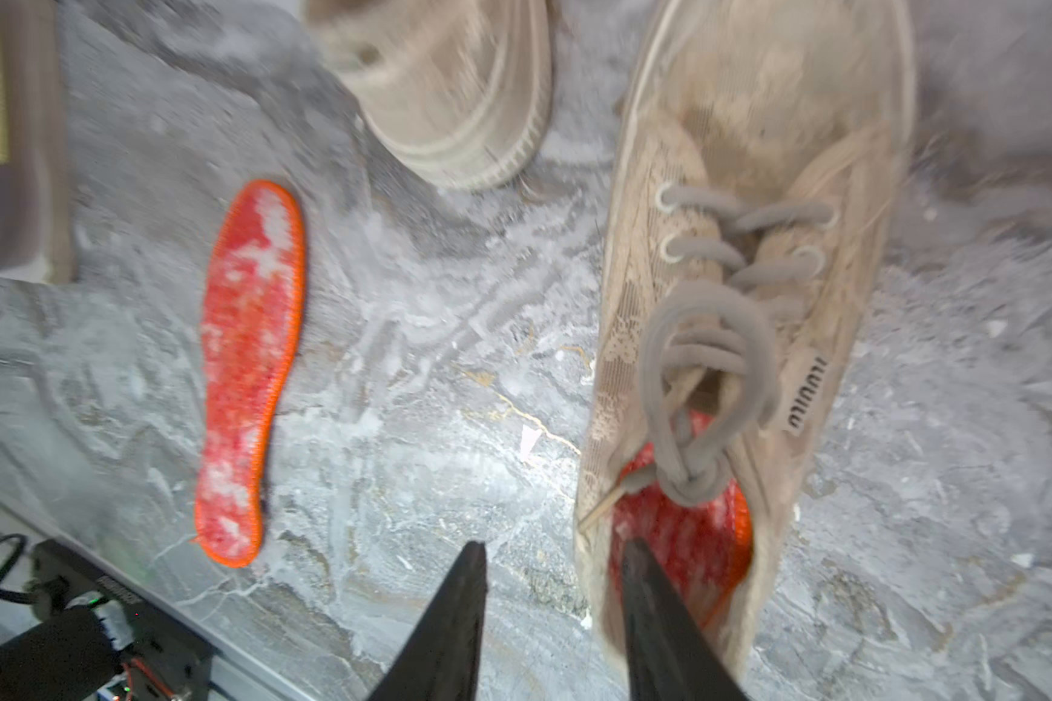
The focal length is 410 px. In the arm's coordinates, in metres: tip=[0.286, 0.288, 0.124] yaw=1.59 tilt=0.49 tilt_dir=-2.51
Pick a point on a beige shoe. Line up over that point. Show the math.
Beige shoe: pixel (433, 46)
Where the gripper would land: (591, 498)
Error right in the picture ≈ -0.054 m
Error up in the picture ≈ 0.134 m
Picture right, in the arm's axes = (cos(yaw), sin(yaw)) = (cos(1.59), sin(1.59)) = (-0.019, 1.000)
Picture up, in the arm's axes = (-sin(yaw), cos(yaw)) = (-1.000, -0.019)
Move = error right × picture right + error up × picture up = -0.054 × (-0.019, 1.000) + 0.134 × (-1.000, -0.019) = (-0.133, -0.057) m
Goal = tip + move = (0.286, 0.288) + (-0.133, -0.057) = (0.153, 0.231) m
Distance to move = √((-0.133)² + (-0.057)²) = 0.145 m
Lined up before the move (within 0.02 m)? 0.145 ≥ 0.02, so no
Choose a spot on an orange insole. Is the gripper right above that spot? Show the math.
Orange insole: pixel (252, 306)
Where the gripper would land: (591, 498)
Error right in the picture ≈ -0.222 m
Error up in the picture ≈ 0.053 m
Picture right, in the arm's axes = (cos(yaw), sin(yaw)) = (cos(1.59), sin(1.59)) = (-0.019, 1.000)
Picture up, in the arm's axes = (-sin(yaw), cos(yaw)) = (-1.000, -0.019)
Move = error right × picture right + error up × picture up = -0.222 × (-0.019, 1.000) + 0.053 × (-1.000, -0.019) = (-0.049, -0.223) m
Goal = tip + move = (0.286, 0.288) + (-0.049, -0.223) = (0.237, 0.065) m
Distance to move = √((-0.049)² + (-0.223)²) = 0.228 m
Lined up (within 0.02 m)? 0.228 ≥ 0.02, so no
